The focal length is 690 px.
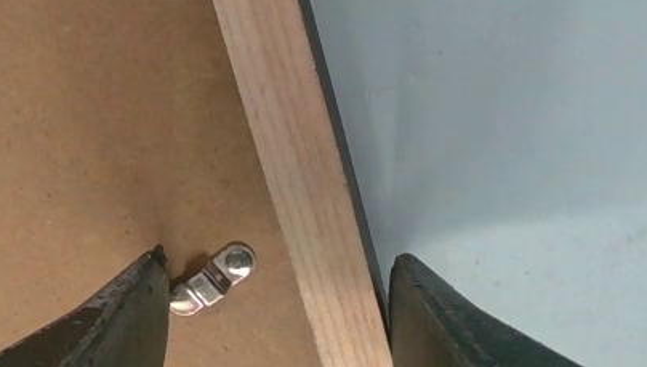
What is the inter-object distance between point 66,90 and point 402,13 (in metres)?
0.072

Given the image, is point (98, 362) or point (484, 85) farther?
point (484, 85)

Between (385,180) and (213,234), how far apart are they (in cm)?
3.9

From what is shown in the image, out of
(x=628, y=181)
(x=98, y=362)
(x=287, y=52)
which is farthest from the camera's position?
(x=628, y=181)

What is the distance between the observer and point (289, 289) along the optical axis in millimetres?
157

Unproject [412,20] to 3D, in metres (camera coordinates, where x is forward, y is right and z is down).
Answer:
(0.140, 0.018, -0.033)

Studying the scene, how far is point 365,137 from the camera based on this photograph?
14.8 cm

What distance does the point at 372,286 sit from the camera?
13.9 centimetres

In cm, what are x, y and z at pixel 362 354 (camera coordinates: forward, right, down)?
(14.4, 0.8, 3.6)

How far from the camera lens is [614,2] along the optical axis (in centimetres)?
13.7

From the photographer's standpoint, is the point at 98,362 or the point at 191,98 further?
the point at 191,98

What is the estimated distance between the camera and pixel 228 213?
0.151 meters

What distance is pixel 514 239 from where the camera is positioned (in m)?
0.153

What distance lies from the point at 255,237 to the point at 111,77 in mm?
46

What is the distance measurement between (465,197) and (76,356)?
9.2 centimetres

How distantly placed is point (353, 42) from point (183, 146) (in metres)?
0.042

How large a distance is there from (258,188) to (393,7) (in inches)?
1.85

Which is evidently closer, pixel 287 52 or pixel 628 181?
pixel 287 52

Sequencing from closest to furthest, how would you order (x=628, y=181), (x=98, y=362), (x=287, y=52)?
(x=98, y=362), (x=287, y=52), (x=628, y=181)

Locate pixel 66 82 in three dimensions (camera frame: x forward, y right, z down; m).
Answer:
(0.145, -0.055, -0.022)

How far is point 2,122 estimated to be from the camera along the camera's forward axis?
146 mm

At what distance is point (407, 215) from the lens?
153 millimetres

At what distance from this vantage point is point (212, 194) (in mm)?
150
